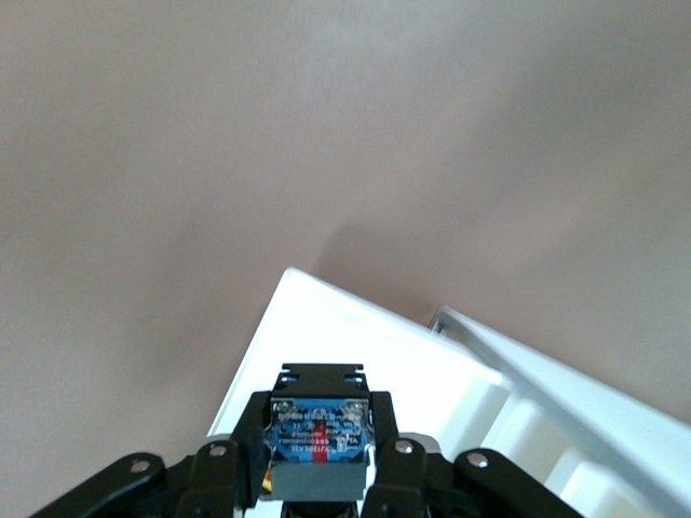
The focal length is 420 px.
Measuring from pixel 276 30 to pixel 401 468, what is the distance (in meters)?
0.35

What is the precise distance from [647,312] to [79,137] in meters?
0.56

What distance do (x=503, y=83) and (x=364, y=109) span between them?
12.8 cm

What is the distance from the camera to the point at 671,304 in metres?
0.43

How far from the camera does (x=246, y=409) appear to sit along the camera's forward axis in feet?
0.47

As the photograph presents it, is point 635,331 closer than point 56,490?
No

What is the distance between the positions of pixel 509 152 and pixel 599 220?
11.8 centimetres

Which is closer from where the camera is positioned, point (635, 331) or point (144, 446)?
point (144, 446)

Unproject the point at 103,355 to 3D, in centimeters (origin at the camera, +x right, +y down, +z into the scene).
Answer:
(-22.2, 8.6, 37.6)

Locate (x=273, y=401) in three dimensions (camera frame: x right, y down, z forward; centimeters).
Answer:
(-2.4, 4.6, 13.6)

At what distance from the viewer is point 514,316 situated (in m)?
0.41

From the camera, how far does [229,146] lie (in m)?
0.36

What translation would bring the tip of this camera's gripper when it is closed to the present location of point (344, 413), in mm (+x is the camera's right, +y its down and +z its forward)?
(10, -10, -29)

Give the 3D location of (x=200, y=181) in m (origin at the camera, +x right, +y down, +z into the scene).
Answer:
(-0.127, -0.068, 0.359)

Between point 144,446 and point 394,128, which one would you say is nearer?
point 394,128

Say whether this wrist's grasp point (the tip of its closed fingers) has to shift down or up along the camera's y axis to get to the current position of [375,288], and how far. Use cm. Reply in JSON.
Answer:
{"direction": "up", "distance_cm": 3.3}

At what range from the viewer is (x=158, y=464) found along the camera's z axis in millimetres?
109

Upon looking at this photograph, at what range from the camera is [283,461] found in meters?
0.13

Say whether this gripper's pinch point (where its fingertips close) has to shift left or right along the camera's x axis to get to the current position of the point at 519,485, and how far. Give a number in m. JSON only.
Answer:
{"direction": "right", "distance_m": 0.051}

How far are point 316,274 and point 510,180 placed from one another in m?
0.20

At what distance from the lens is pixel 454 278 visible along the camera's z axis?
0.40 m

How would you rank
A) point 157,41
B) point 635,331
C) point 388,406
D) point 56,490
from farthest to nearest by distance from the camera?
point 635,331, point 56,490, point 157,41, point 388,406

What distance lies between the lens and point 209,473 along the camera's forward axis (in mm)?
105

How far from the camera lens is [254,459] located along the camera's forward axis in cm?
12.5

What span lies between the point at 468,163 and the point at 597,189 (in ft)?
0.44

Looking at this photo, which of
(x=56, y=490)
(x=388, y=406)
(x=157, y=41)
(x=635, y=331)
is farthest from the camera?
(x=635, y=331)

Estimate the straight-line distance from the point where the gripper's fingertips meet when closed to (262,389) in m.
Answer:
0.23
